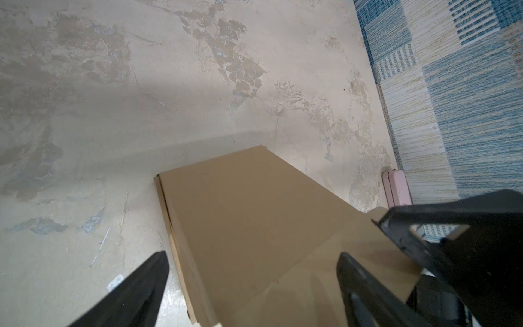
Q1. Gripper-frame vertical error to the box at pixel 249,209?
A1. 2.9 cm down

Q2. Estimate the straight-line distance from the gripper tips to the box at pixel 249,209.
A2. Around 7.7 cm

